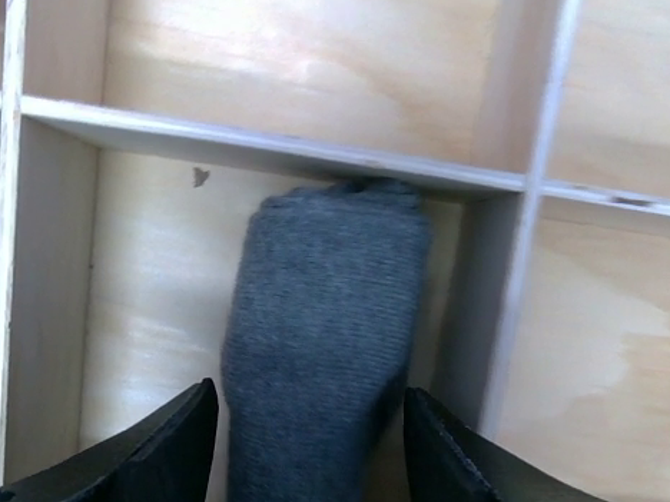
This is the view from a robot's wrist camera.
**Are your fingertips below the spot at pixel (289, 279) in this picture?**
yes

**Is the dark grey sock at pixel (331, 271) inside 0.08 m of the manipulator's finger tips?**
yes

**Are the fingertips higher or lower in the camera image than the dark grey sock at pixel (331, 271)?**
lower

